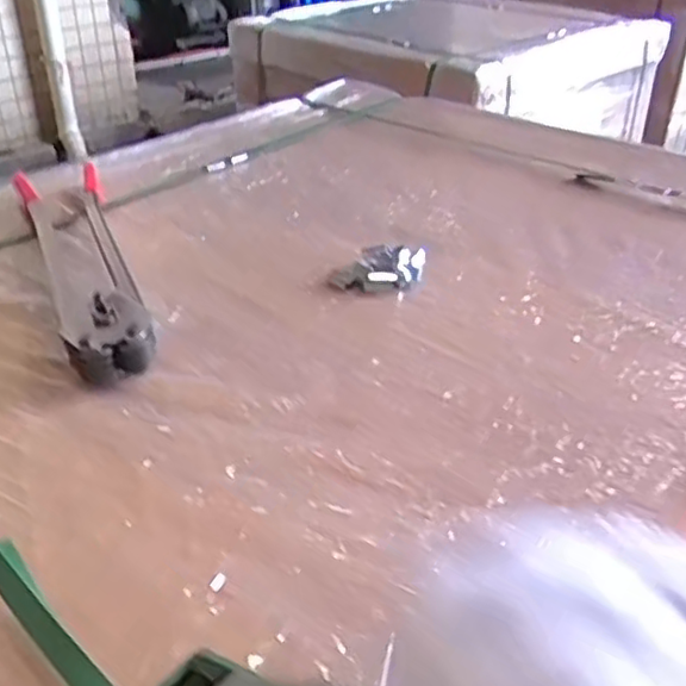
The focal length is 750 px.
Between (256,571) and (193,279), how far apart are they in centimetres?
41.9

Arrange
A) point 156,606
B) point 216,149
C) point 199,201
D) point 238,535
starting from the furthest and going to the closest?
point 216,149
point 199,201
point 238,535
point 156,606

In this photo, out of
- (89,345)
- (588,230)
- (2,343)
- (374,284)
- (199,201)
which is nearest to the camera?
(89,345)

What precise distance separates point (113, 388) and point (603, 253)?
557mm

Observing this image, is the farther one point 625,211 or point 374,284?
point 625,211

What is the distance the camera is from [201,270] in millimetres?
827

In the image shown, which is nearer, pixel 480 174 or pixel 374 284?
pixel 374 284

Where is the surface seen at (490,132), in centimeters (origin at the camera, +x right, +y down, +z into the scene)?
(22.8, -32.5, 116.3)

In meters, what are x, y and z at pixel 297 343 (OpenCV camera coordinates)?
(-0.043, 0.001, 0.700)

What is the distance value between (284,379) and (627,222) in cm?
47.9

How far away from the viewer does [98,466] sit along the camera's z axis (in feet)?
1.818

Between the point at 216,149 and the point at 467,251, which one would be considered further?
the point at 216,149

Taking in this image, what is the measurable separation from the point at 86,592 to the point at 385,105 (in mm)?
1091

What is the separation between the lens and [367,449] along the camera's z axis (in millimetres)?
562

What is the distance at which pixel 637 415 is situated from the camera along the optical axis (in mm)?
592

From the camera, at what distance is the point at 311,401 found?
2.045ft

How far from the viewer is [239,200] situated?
3.392ft

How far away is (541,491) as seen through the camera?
521 mm

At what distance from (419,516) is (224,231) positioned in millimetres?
546

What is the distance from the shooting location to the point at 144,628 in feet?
1.413

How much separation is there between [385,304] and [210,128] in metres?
0.590

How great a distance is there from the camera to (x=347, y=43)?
214.2cm

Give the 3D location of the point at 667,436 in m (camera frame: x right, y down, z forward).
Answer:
(0.247, 0.071, 0.571)
